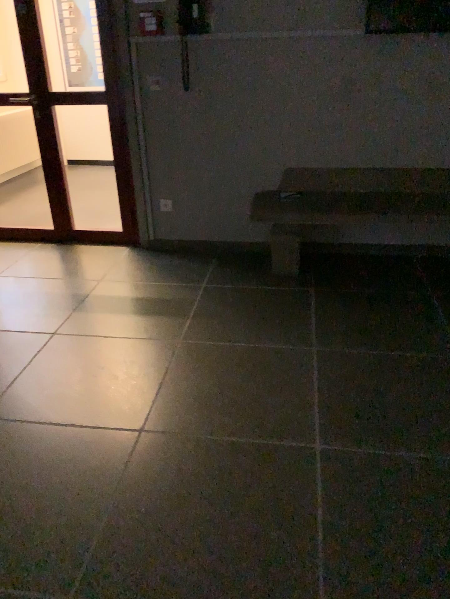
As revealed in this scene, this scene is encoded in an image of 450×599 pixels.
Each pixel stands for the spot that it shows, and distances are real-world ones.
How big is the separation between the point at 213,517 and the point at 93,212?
2.83m

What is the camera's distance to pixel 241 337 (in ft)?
8.52

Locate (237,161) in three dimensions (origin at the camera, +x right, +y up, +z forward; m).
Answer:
(0.09, 0.91, 3.43)

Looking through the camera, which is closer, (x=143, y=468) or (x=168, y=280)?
(x=143, y=468)

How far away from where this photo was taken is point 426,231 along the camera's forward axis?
319 centimetres

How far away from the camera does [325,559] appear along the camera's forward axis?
1466 mm

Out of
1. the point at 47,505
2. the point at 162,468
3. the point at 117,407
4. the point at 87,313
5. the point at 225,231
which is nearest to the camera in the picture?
the point at 47,505

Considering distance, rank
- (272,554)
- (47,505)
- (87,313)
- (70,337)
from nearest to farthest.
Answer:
1. (272,554)
2. (47,505)
3. (70,337)
4. (87,313)

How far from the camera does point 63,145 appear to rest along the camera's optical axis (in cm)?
364

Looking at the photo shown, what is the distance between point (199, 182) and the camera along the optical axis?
11.6ft

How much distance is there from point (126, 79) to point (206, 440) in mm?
2485

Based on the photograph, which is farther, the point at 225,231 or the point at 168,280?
the point at 225,231

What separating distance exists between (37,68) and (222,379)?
256 centimetres

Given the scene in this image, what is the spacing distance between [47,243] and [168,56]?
67.6 inches

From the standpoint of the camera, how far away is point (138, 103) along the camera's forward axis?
335 centimetres

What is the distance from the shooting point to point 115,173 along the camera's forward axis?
364 cm

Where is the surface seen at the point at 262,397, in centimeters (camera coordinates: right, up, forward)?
(17, -45, 215)

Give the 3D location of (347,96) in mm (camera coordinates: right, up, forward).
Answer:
(775, 1244, 3133)

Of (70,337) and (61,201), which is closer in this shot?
(70,337)

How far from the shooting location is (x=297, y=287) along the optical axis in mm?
3080

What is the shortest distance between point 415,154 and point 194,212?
154 cm

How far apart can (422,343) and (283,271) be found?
1.05 m

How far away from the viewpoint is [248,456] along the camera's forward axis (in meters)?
1.84
